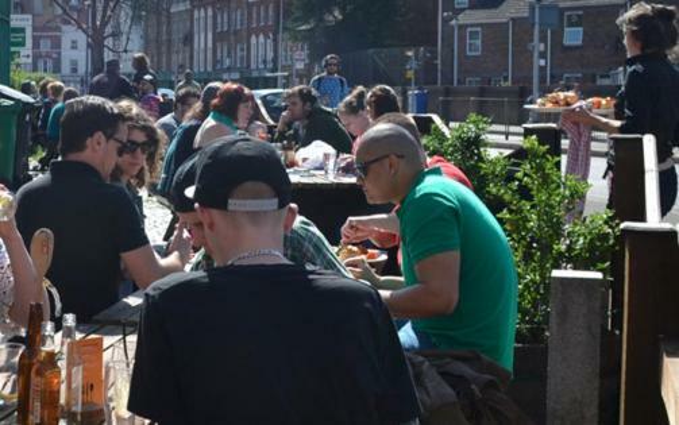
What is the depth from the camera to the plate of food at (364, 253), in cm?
851.9
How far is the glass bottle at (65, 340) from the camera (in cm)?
479.3
